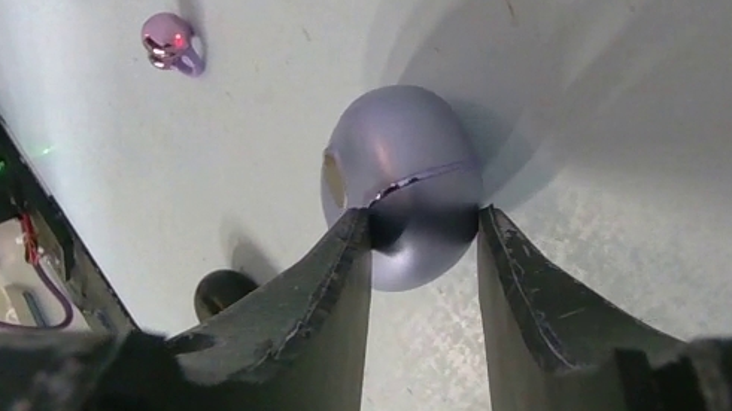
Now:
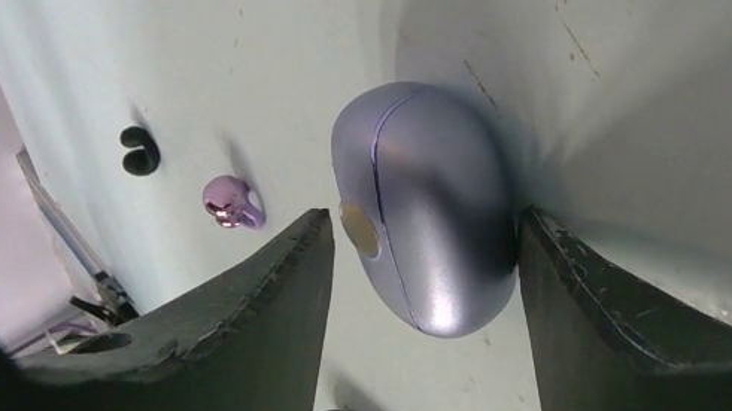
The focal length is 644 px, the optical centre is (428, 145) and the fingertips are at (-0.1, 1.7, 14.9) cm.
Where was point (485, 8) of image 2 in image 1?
out of view
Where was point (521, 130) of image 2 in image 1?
[536, 45]
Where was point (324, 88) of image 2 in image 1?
out of view
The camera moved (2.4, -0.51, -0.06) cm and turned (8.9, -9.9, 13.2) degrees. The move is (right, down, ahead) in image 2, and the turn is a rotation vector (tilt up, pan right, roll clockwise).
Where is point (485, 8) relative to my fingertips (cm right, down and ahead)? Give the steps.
Match in image 1: out of view, so can't triangulate
Estimated depth ≈ 13.2 cm
Right of the camera = (x − centre x) × depth ÷ focal length = (485 − 428) × 13.2 ÷ 644 = 1.2 cm
Down from the camera = (y − centre y) × depth ÷ focal length = (8 − 145) × 13.2 ÷ 644 = -2.8 cm
Offset = (right, down, depth) − fingertips = (1.2, -2.8, 13.2) − (-0.1, 1.7, 14.9) = (1.3, -4.5, -1.7) cm
Between the fingers? no
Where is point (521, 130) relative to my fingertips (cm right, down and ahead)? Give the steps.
Match in image 1: (536, 45)
Lens distortion: small
Without the rotation = (536, 45) rotated by (-8.9, 9.9, -13.2) degrees = (636, 108)
Parallax in x = 636 − 521 = 115 px
Pixels from centre = 636 − 428 = 208 px
Depth = (focal length × move right − pixels from centre × move ahead) ÷ parallax = (644 × 2.4 − 208 × (-0.06)) ÷ 115 = (1545.6 − (-12.48)) ÷ 115 = 1558.08 ÷ 115 = 13.5 cm
Right of the camera = (x − centre x) × depth ÷ focal length = (521 − 428) × 13.5 ÷ 644 = 1.9 cm
Down from the camera = (y − centre y) × depth ÷ focal length = (130 − 145) × 13.5 ÷ 644 = -0.3 cm
Offset = (right, down, depth) − fingertips = (1.9, -0.3, 13.5) − (-0.1, 1.7, 14.9) = (2.0, -2.0, -1.4) cm
Between the fingers? no
